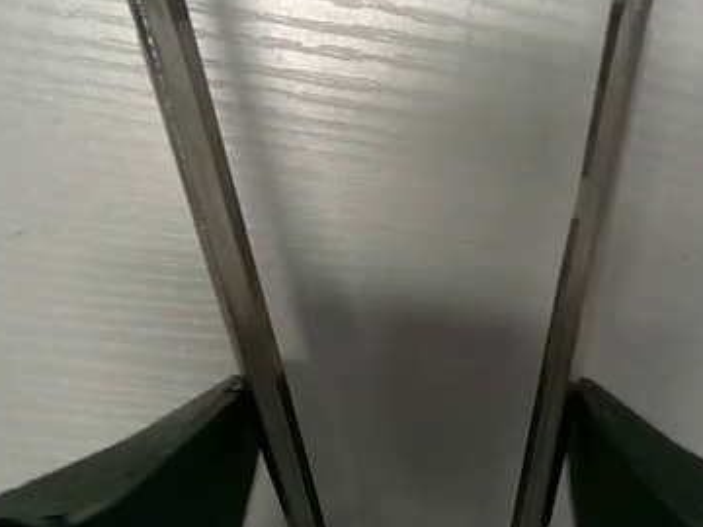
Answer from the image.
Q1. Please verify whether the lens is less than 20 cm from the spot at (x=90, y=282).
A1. yes

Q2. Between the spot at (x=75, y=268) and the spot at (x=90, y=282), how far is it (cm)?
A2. 0.4 cm

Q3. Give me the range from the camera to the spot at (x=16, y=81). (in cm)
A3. 15.1 cm

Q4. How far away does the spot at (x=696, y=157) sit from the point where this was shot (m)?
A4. 0.139 m

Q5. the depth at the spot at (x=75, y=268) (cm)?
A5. 15.8 cm

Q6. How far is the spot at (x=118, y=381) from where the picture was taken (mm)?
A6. 162 mm

